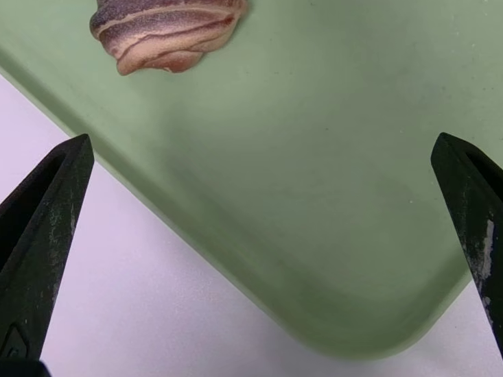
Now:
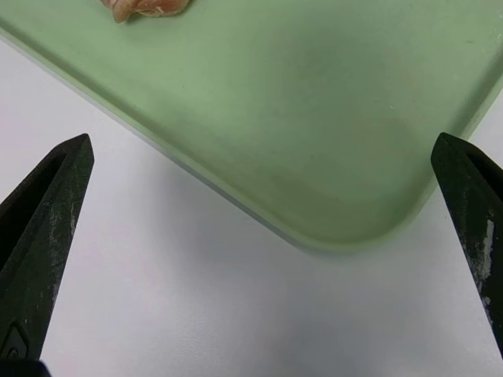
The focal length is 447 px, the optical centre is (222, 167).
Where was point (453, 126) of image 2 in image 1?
hidden
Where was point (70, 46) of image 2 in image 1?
[69, 86]
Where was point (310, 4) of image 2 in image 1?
[333, 72]
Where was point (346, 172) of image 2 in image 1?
[355, 267]
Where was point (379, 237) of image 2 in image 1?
[382, 344]
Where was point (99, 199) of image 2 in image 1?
[92, 259]
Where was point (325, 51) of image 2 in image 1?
[344, 129]
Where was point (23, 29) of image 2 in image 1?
[20, 60]
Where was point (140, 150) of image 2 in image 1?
[138, 212]
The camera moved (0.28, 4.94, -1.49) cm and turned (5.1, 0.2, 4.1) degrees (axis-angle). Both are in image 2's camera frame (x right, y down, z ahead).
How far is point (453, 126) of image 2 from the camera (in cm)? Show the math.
Match in image 1: hidden, so can't triangulate
Depth ~ 18.0 cm
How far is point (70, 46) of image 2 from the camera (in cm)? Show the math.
Match in image 1: (69, 86)
Lens distortion: small
With the camera's turn undone = (69, 86) rotated by (-5.1, -0.2, -4.1) degrees = (65, 137)
Disparity in y = 137 - 46 = 91 px
Pixels from centre = 137 - 167 = -30 px
Depth = (focal length * move down - pixels from centre * move ahead) / disparity = (447 * 4.94 - (-30) * (-1.49)) / 91 = (2208.18 - 44.7) / 91 = 2163.48 / 91 = 23.8 cm
